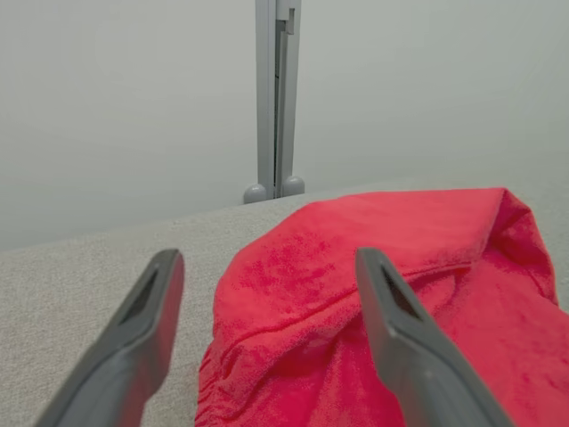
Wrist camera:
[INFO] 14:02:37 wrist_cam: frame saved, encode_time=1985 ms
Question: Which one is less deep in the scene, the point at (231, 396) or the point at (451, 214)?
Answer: The point at (231, 396) is closer.

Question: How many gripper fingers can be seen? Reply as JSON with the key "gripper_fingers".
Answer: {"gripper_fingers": 2}

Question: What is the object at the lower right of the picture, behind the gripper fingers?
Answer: It is a piece of red fabric that looks folded or crumpled.

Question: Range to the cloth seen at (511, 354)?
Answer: Looks like 19.2 centimeters.

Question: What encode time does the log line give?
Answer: The log line gives an encode time of 1985 ms.

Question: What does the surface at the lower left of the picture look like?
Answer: It is a flat, light grey-beige surface with a fine speckled texture.

